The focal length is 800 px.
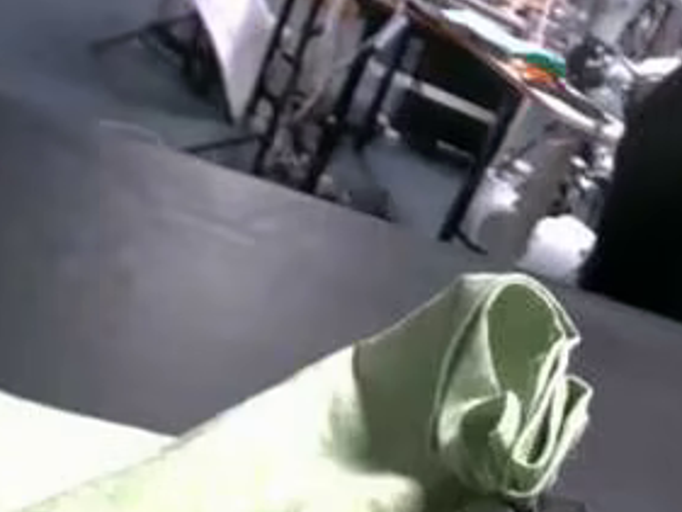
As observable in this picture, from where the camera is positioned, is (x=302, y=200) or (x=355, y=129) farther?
(x=355, y=129)

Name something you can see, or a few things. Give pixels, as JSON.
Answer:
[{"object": "shirt", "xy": [493, 377]}]

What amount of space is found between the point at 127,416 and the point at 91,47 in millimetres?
3222

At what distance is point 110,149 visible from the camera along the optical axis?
1.866 ft

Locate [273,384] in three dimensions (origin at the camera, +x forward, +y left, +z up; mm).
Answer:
(407, 32, -64)

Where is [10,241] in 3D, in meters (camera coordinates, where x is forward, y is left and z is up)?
(0.432, 0.160, 0.006)

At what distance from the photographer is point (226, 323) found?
0.439 meters

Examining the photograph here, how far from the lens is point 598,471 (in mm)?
450

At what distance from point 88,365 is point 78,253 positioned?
9.1 centimetres

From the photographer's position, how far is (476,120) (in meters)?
4.064

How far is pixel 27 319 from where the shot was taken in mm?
383

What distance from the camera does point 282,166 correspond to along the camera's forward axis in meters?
2.625

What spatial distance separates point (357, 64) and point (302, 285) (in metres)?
1.811

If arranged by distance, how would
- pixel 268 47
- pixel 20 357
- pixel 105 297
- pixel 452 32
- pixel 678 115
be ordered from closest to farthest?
pixel 20 357, pixel 105 297, pixel 678 115, pixel 452 32, pixel 268 47

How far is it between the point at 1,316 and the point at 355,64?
1949 mm

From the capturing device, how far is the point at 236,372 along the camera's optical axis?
1.327 ft

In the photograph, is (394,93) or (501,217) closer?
(501,217)

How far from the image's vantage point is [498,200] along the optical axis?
2945 mm
